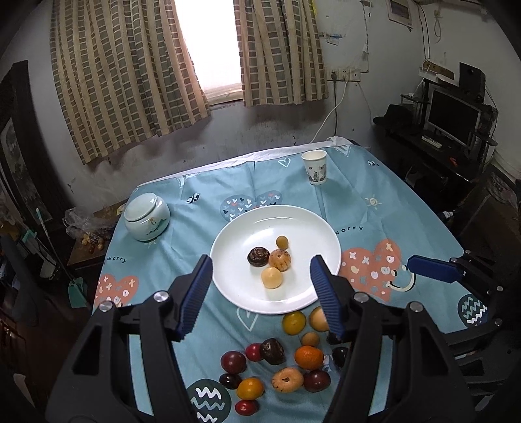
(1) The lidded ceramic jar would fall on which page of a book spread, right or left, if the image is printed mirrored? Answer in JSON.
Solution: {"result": "right"}
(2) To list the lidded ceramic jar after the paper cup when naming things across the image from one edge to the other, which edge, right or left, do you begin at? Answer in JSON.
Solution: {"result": "right"}
